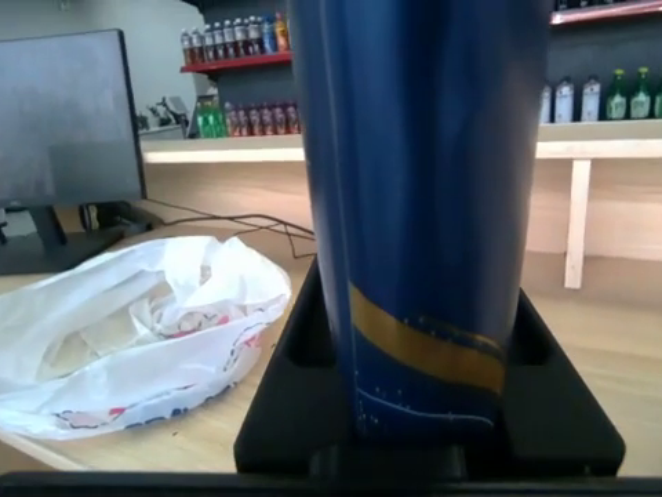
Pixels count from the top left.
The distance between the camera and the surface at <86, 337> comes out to 56.1 cm.
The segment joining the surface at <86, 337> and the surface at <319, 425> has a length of 57.7 cm.
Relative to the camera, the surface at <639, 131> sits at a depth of 46.3 cm.
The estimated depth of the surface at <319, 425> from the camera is 6.7 cm.
